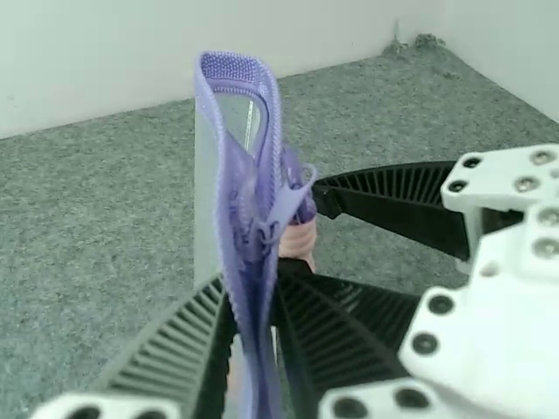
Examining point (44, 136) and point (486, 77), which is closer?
point (44, 136)

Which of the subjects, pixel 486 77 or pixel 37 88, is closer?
pixel 37 88

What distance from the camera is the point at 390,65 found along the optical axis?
650 millimetres

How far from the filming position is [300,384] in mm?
84

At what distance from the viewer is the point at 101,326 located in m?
0.299

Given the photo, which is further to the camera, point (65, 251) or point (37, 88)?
point (37, 88)

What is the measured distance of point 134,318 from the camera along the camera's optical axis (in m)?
0.306

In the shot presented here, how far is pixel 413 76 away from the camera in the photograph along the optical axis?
63.2cm

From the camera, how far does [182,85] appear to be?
503 millimetres

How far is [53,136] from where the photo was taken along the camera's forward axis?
433 millimetres

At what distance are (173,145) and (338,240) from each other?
0.216 meters

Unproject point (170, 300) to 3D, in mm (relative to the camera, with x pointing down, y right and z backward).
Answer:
(74, -87, -319)

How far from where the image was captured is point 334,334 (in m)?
0.094

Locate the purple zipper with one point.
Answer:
(252, 140)

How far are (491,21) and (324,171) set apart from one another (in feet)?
1.393

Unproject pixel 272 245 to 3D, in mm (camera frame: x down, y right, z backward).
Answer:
(11, -2, -113)

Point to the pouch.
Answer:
(238, 178)

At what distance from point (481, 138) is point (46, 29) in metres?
0.527

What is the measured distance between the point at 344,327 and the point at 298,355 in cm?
1.4
